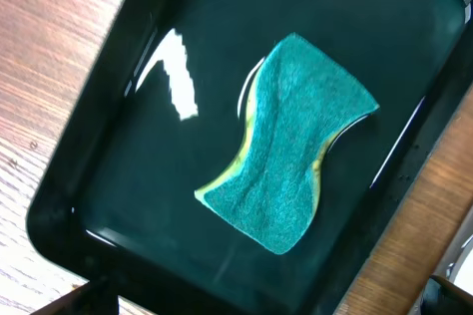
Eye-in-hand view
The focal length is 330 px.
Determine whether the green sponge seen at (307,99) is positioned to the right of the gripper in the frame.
yes
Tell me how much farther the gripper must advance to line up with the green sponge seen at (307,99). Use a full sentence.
To be level with the green sponge seen at (307,99), the gripper must still advance 11.3 centimetres.
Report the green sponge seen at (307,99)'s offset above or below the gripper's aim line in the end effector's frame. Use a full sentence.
The gripper's vertical error to the green sponge seen at (307,99), expressed in its own frame, is 3.3 centimetres up.
